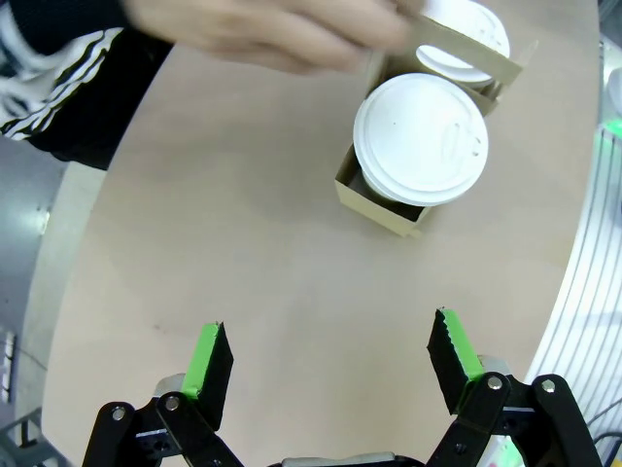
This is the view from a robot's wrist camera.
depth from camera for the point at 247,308 39.1 cm
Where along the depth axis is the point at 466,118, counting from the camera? 21.5 cm
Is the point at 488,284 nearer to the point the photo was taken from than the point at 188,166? yes
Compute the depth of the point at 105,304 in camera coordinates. 41.7 cm
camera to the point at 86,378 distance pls 41.1 cm
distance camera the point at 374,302 37.3 cm
